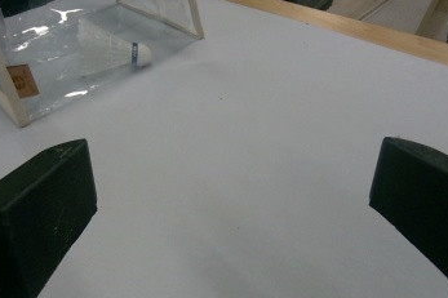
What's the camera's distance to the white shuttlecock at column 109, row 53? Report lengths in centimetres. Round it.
32cm

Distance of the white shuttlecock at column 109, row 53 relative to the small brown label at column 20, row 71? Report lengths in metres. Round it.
0.10m

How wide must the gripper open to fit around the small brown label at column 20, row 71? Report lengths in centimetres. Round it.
2cm

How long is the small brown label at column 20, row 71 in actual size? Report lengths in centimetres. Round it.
3cm

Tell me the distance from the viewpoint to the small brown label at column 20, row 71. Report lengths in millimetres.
257mm

